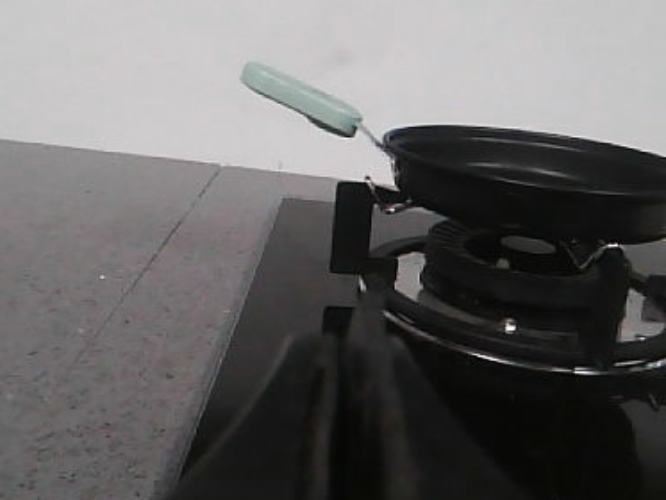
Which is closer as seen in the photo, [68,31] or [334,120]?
[334,120]

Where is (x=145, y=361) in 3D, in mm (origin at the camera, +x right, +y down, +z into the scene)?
(-80, 48, 383)

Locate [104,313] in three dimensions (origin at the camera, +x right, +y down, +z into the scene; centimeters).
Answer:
(-11.0, 3.0, 42.7)

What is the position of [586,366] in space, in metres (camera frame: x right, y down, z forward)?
(0.115, 0.053, 0.401)

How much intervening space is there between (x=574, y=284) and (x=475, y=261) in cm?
4.9

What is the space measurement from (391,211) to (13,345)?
19.0 centimetres

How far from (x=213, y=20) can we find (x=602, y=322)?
44.1cm

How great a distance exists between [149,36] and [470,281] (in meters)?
0.403

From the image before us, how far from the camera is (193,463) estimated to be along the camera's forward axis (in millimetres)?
310

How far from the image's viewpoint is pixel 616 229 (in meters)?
0.383

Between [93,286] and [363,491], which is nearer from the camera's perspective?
[363,491]

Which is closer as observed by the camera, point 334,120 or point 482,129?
point 334,120

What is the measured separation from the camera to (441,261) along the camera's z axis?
1.488 feet

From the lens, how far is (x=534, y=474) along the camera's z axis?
1.059ft

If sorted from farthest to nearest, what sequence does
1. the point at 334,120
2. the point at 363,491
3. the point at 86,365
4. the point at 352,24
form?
1. the point at 352,24
2. the point at 334,120
3. the point at 86,365
4. the point at 363,491

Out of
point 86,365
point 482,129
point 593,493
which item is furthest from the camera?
point 482,129

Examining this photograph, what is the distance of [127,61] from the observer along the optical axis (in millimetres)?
724

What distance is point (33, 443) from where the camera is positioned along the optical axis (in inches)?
12.41

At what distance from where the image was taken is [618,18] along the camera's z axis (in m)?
0.695

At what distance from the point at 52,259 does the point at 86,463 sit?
20.7cm

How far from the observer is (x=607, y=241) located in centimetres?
39.3

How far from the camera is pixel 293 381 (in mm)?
101

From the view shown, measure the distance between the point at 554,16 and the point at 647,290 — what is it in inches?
11.48
